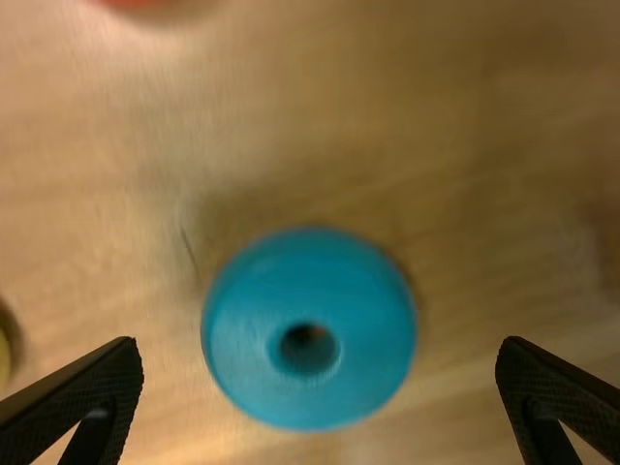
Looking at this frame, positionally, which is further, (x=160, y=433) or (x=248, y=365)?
(x=160, y=433)

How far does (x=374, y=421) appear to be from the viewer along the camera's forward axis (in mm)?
135

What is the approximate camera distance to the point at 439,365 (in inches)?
5.07

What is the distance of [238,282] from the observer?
0.343ft

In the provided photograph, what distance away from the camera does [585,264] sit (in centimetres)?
11.8

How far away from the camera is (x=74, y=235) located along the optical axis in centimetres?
11.6

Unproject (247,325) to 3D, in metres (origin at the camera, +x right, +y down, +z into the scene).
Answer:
(-0.018, 0.026, 0.103)

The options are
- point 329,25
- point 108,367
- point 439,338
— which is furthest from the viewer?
point 439,338

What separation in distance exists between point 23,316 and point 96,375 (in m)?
0.078

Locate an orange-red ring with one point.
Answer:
[140,3]

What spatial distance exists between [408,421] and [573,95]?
4.62 inches

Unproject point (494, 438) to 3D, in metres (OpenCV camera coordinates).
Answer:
(0.066, 0.076, 0.138)

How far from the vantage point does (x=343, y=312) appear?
0.102 meters

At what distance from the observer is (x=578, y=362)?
128 mm

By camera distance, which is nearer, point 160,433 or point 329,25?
point 329,25

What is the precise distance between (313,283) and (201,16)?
0.076m

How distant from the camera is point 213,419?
0.135 m

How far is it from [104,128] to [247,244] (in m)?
0.052
